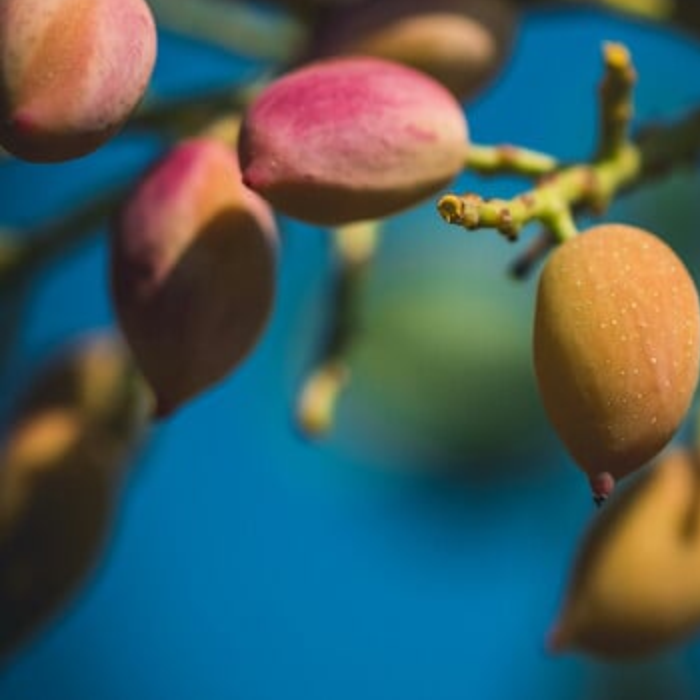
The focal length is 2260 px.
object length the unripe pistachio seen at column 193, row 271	2.0 cm
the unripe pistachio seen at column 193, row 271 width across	1.2 cm
